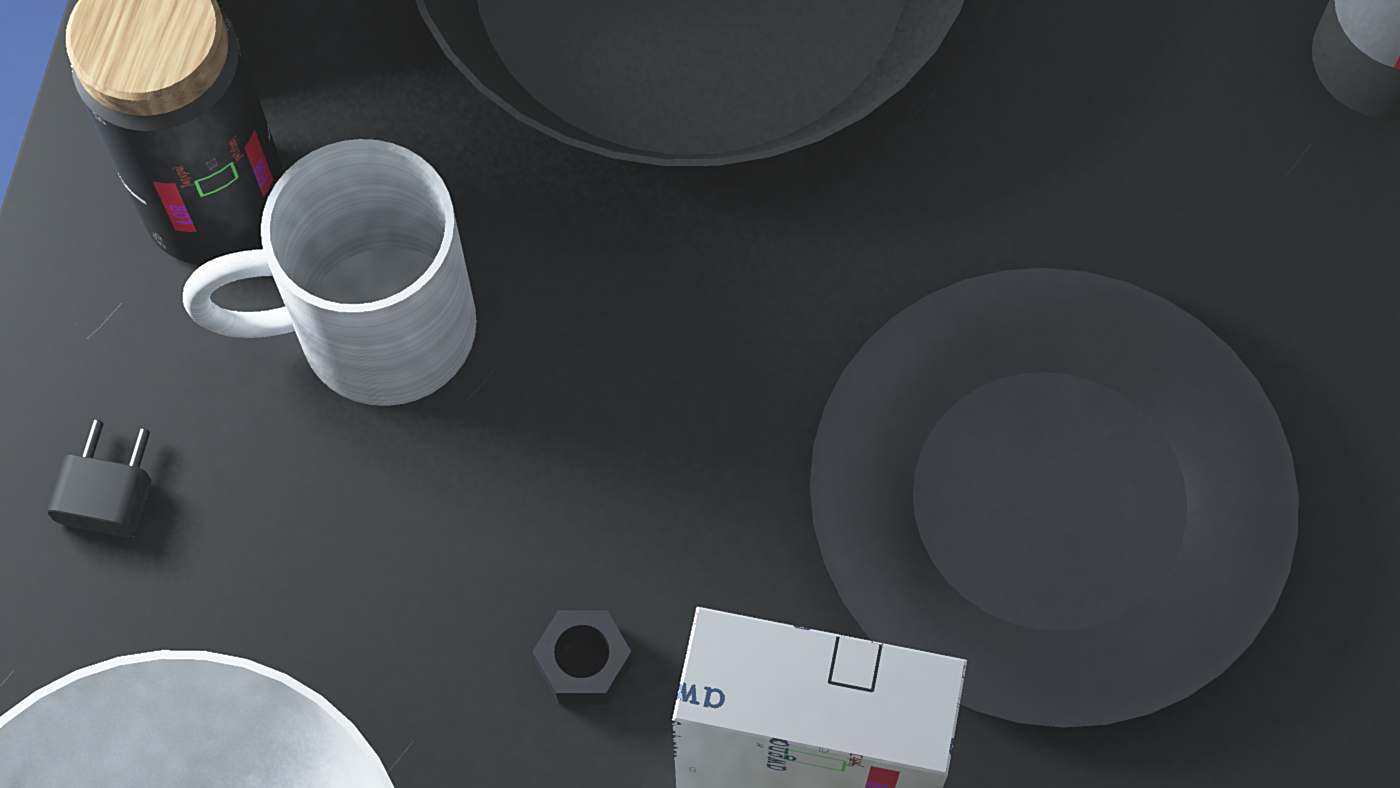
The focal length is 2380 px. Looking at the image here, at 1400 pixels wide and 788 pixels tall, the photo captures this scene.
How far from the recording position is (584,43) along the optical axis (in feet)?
3.294

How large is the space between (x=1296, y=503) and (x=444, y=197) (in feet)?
1.131

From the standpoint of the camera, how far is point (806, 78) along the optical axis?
99.7cm

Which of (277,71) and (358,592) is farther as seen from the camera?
(277,71)

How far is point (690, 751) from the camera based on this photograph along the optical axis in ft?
2.455

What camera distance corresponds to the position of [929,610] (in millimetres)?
903

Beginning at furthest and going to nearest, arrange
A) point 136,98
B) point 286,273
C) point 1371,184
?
point 1371,184 > point 286,273 > point 136,98

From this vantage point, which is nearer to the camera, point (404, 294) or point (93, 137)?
point (404, 294)

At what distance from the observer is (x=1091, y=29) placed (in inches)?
39.77

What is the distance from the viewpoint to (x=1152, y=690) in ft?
2.909

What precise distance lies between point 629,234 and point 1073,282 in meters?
0.181

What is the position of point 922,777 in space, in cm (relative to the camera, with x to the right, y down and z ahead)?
(6.7, 11.6, 71.8)

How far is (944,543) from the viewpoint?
0.919 m

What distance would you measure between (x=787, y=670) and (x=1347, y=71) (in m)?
0.412

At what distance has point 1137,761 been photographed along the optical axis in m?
0.891

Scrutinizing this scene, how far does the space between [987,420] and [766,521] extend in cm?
9.7

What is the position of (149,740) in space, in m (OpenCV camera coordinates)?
(-0.203, 0.128, 0.876)
